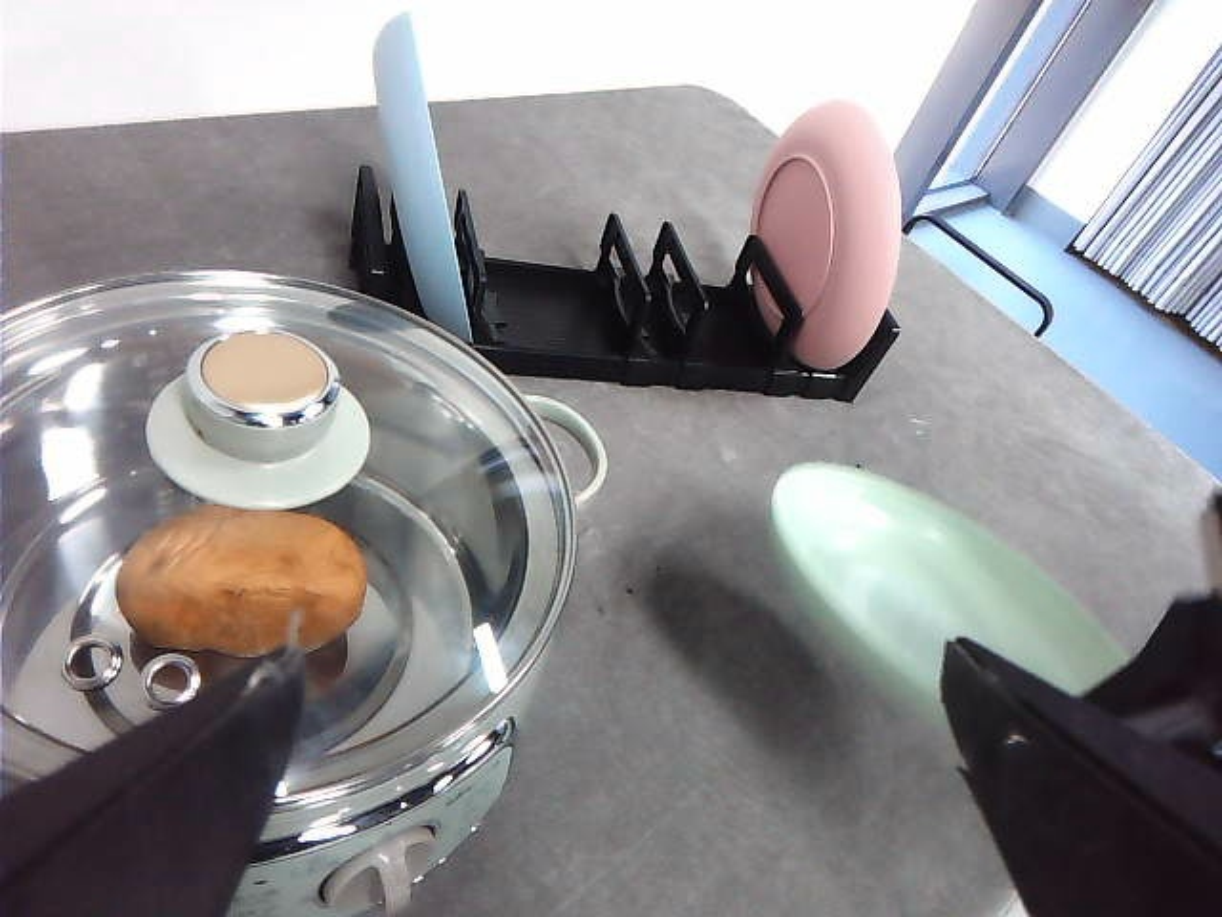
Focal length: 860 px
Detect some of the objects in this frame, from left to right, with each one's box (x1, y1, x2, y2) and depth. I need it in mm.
glass pot lid: [0, 271, 575, 806], 436 mm
black dish rack: [349, 166, 899, 401], 687 mm
pink plate: [752, 101, 901, 369], 611 mm

